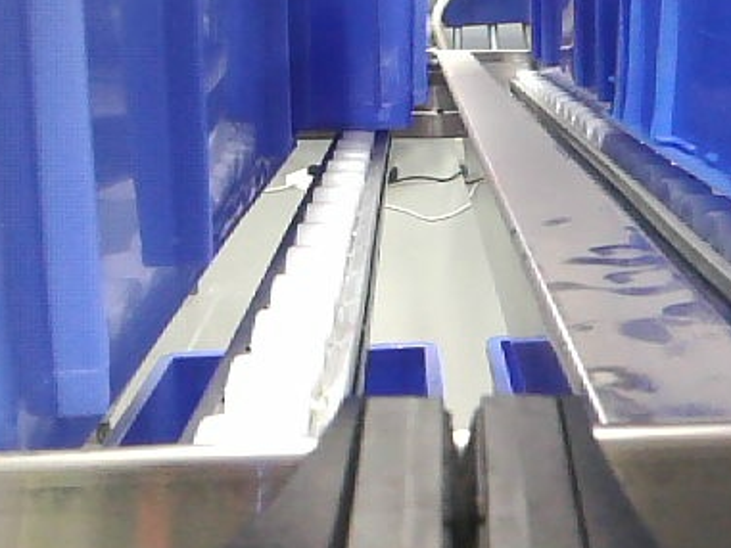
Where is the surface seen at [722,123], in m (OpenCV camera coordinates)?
(0.153, -0.064, 0.395)

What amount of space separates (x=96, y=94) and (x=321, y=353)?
0.353 feet

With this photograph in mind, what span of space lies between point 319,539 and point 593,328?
0.606ft

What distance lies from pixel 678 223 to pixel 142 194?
0.24 meters

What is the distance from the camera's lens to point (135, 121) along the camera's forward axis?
10.20 inches

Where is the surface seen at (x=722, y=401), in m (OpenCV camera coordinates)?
(0.079, 0.028, 0.210)

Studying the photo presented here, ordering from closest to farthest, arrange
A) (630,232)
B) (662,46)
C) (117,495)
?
1. (117,495)
2. (630,232)
3. (662,46)

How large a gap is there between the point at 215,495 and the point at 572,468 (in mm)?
101

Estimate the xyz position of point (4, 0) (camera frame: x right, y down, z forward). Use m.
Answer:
(-0.068, -0.052, 0.184)

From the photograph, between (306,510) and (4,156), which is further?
(4,156)

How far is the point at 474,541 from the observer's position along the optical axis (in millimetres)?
90

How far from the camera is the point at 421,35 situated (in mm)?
619

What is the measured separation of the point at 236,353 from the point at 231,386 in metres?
0.03

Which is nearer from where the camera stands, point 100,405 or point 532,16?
point 100,405

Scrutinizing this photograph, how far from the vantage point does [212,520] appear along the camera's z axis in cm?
18.1

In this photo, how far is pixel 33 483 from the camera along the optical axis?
0.588 ft

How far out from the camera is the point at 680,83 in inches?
17.93

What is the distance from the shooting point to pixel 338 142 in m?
0.65

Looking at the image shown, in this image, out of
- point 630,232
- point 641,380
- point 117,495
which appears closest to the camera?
point 117,495

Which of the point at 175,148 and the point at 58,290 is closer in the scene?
the point at 58,290

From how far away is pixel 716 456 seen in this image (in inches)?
6.97

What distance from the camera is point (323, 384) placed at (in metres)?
0.27

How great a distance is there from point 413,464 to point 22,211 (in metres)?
0.13
